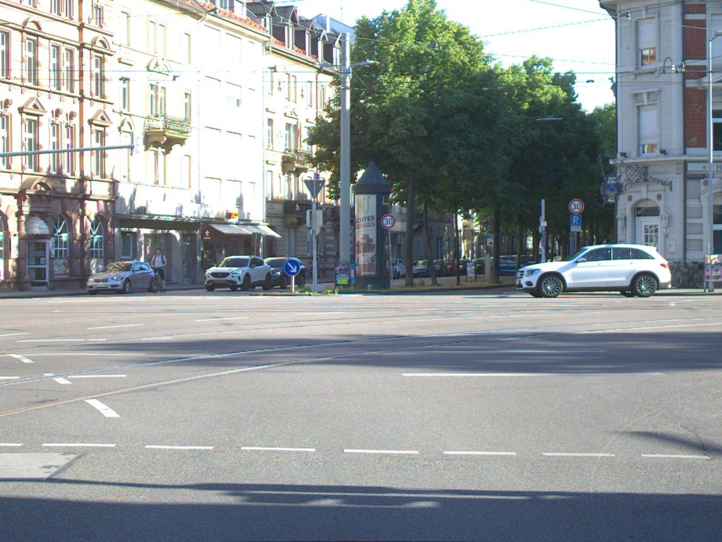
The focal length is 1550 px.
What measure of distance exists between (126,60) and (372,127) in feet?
49.1

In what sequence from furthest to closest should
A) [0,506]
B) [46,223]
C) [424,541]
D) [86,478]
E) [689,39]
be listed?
[46,223] → [689,39] → [86,478] → [0,506] → [424,541]

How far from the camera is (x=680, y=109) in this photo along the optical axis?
5806 centimetres

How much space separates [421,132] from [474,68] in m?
4.79

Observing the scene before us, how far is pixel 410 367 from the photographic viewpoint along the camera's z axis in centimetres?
1781

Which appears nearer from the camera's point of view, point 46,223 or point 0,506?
point 0,506

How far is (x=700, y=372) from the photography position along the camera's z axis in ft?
58.3

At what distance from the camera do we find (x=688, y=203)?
57.7 meters

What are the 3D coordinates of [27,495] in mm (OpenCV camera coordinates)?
(-1885, 1261, 8730)

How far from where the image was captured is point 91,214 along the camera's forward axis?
2870 inches

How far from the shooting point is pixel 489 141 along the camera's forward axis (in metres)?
68.8

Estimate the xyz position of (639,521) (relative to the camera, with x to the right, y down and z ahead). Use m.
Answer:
(1.53, 1.37, 8.55)

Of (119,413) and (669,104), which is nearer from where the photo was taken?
(119,413)

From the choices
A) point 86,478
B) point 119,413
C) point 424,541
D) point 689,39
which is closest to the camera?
point 424,541

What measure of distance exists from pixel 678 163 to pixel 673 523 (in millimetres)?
50908

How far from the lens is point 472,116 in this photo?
68.3 metres

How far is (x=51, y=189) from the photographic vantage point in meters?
68.2

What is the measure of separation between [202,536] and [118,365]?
1029cm

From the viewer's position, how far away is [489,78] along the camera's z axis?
69258 mm

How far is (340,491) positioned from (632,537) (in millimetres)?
1887

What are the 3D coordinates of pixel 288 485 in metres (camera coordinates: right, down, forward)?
(-0.44, 1.29, 9.35)

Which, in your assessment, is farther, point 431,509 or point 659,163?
point 659,163

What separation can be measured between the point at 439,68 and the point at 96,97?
16.5 meters
